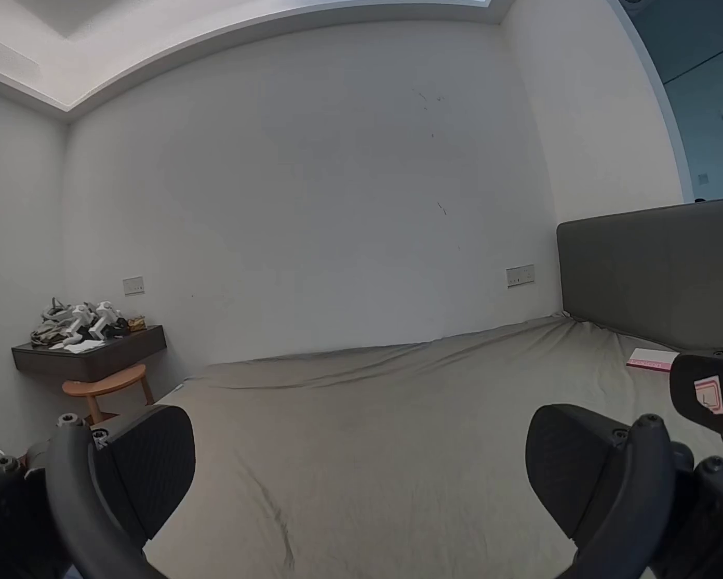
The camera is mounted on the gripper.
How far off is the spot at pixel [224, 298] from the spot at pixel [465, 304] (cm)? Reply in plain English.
It comes to 124 centimeters.

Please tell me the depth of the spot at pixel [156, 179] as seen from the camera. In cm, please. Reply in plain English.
Close to 136 centimeters.

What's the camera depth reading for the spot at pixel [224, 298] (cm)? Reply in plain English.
Around 144 centimeters.

